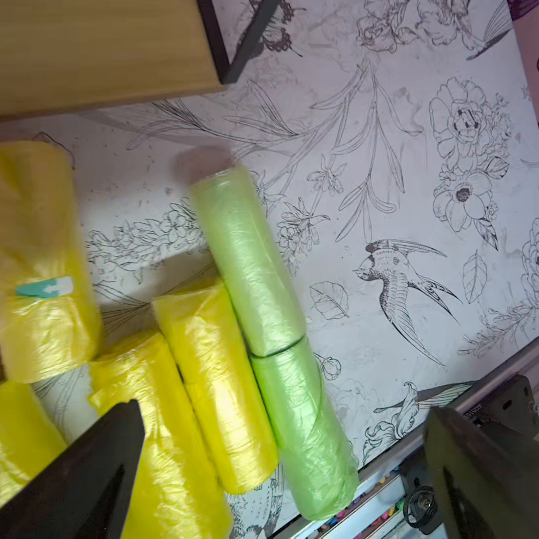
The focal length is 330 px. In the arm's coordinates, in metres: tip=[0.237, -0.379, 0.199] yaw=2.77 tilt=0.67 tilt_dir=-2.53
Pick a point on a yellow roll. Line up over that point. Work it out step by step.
Yellow roll: pixel (197, 316)
Where the gripper would land: (199, 329)
Error right in the picture ~ -0.002 m
Error up in the picture ~ 0.008 m
Picture right, in the arm's axes = (cos(yaw), sin(yaw)) = (cos(2.77), sin(2.77)) = (-0.932, 0.363)
Picture up, in the arm's axes = (-sin(yaw), cos(yaw)) = (-0.363, -0.932)
Move = error right * picture right + error up * picture up = -0.002 * (-0.932, 0.363) + 0.008 * (-0.363, -0.932) = (-0.001, -0.008) m
Goal = tip + move = (0.237, -0.379) + (-0.001, -0.008) = (0.236, -0.387) m
Length of the move = sqrt((-0.001)**2 + (-0.008)**2) = 0.008 m
Already lined up (within 0.02 m)? 0.008 < 0.02, so yes
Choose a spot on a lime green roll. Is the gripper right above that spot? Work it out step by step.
Lime green roll: pixel (230, 214)
Where the gripper would land: (199, 329)
Error right in the picture ~ 0.021 m
Error up in the picture ~ 0.076 m
Picture right, in the arm's axes = (cos(yaw), sin(yaw)) = (cos(2.77), sin(2.77)) = (-0.932, 0.363)
Picture up, in the arm's axes = (-sin(yaw), cos(yaw)) = (-0.363, -0.932)
Move = error right * picture right + error up * picture up = 0.021 * (-0.932, 0.363) + 0.076 * (-0.363, -0.932) = (-0.047, -0.063) m
Goal = tip + move = (0.237, -0.379) + (-0.047, -0.063) = (0.190, -0.442) m
Length of the move = sqrt((-0.047)**2 + (-0.063)**2) = 0.079 m
Lined up (within 0.02 m)? 0.079 >= 0.02, so no
